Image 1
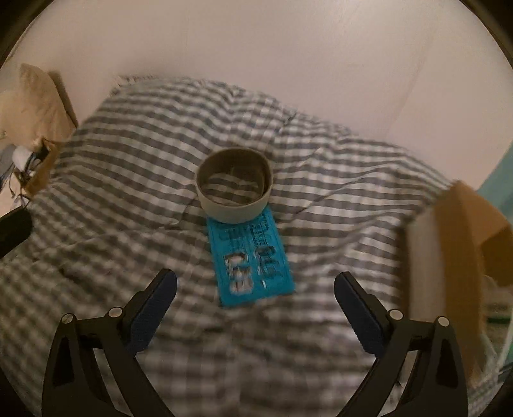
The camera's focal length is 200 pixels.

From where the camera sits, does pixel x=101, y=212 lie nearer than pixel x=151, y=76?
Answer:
Yes.
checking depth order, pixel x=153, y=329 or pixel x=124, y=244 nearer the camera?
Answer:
Pixel x=153, y=329.
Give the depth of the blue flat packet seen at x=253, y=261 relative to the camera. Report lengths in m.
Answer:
Approx. 0.178 m.
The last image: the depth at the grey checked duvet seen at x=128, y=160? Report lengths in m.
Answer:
Approx. 0.189 m.
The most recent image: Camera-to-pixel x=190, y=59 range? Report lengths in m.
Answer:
Approx. 0.246 m.
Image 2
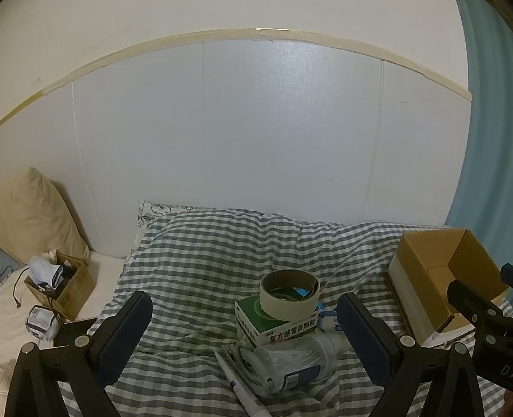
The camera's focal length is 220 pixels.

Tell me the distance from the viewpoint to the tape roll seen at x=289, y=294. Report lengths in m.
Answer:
Approx. 0.285 m.
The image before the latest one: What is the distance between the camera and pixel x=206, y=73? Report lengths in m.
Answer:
Approx. 0.266 m.
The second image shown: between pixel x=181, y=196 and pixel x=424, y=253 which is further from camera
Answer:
Pixel x=181, y=196.
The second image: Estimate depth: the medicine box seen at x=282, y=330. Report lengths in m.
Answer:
Approx. 0.232 m.
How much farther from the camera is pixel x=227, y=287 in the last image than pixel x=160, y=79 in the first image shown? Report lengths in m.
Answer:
0.141 m.
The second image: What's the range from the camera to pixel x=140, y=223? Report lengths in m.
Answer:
Approx. 0.531 m.
